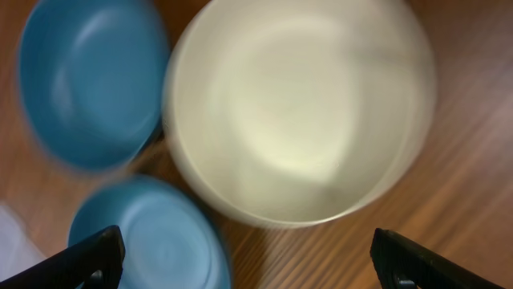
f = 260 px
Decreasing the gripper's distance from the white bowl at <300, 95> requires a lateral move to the right.
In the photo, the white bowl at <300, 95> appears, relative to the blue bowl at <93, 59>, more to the right.
